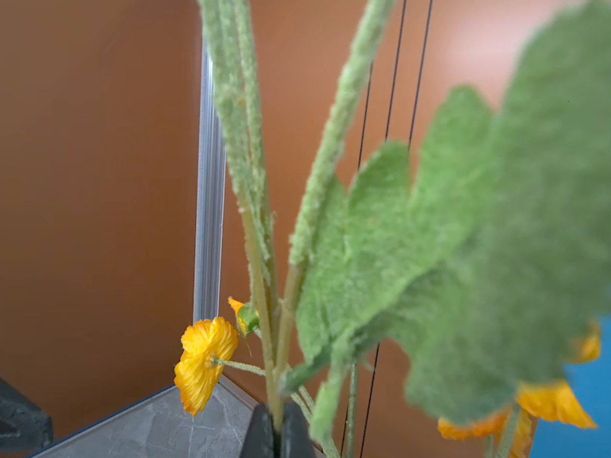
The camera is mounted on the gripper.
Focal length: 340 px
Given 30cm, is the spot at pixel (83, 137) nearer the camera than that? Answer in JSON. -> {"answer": false}
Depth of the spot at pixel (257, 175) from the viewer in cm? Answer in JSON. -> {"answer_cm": 7.6}
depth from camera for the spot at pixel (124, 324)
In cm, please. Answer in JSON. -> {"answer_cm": 64.0}
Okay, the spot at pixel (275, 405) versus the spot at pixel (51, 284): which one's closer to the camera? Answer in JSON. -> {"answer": "spot at pixel (275, 405)"}
